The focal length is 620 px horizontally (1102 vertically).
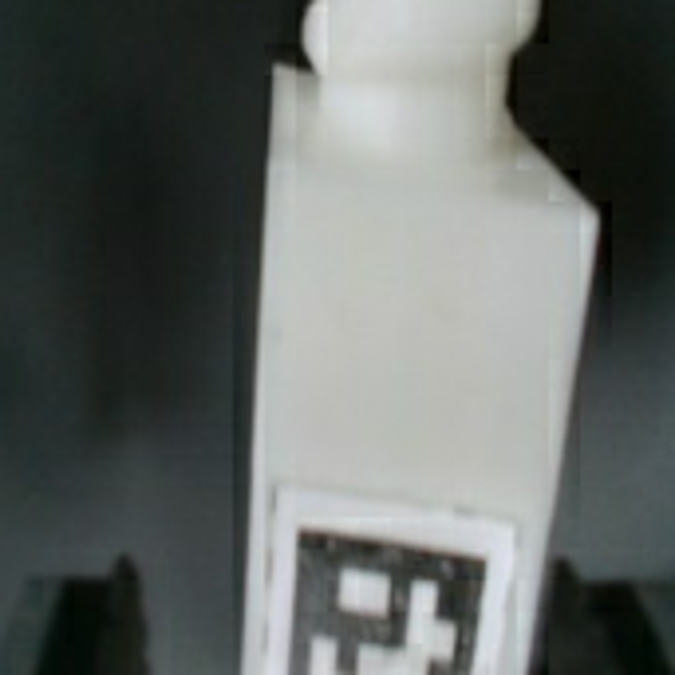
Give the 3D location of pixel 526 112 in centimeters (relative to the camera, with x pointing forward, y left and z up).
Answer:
(8.7, -2.6, 1.7)

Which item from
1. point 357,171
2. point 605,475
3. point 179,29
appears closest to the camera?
point 357,171

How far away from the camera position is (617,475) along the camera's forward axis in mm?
101

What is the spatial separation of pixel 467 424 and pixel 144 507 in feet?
0.180

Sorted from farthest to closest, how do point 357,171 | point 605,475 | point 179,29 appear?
point 605,475, point 179,29, point 357,171

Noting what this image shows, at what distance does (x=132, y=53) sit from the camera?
0.080 m

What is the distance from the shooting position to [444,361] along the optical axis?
6.1cm

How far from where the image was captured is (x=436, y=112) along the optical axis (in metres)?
0.063

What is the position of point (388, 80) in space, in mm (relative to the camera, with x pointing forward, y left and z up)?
(62, -5, 14)

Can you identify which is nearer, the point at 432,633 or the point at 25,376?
the point at 432,633

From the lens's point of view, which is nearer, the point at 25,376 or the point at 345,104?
the point at 345,104

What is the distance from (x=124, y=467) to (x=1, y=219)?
0.087 ft

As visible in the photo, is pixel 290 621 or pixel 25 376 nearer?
pixel 290 621

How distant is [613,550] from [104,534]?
81 mm

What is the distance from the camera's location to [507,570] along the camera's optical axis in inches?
2.62

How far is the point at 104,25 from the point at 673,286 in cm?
8.3

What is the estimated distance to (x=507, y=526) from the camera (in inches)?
2.57

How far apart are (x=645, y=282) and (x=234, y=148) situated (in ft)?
0.199

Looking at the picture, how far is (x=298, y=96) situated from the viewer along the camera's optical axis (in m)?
0.074

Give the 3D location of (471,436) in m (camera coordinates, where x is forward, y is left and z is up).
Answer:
(0.063, -0.013, -0.005)

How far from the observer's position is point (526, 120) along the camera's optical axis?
8.7 centimetres

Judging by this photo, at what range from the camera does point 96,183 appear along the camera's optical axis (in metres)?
0.084

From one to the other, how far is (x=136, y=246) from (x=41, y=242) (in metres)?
0.013
